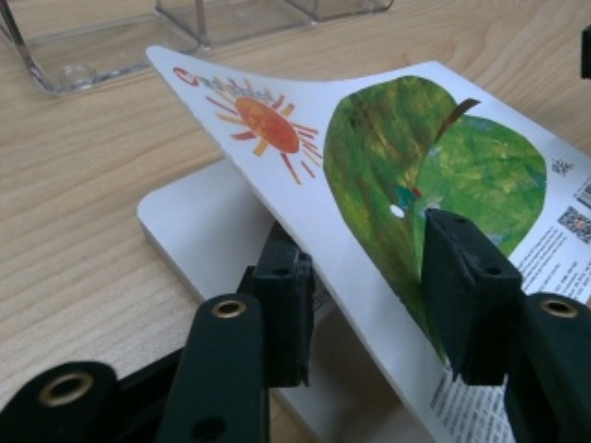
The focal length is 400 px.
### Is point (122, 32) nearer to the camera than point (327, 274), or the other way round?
point (327, 274)

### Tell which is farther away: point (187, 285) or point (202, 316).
point (187, 285)

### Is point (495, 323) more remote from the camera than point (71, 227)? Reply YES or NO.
NO

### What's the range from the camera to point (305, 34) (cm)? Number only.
25.6

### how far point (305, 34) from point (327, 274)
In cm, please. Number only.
21.7

